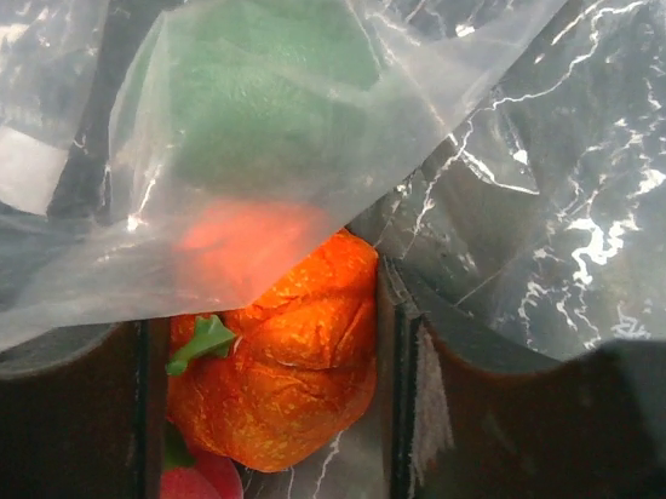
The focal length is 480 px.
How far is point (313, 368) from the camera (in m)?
0.118
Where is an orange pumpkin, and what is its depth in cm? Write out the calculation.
Location: (294, 380)
Opposite edges: (252, 305), (338, 431)
Span in pixels = sqrt((338 - 252)^2 + (431 - 305)^2) = 153 px
Real span: about 4.0 cm
Distance = focal length * real span / span in pixels = 480 * 4.0 / 153 = 12.5 cm
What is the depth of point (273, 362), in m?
0.118
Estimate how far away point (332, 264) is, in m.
0.132
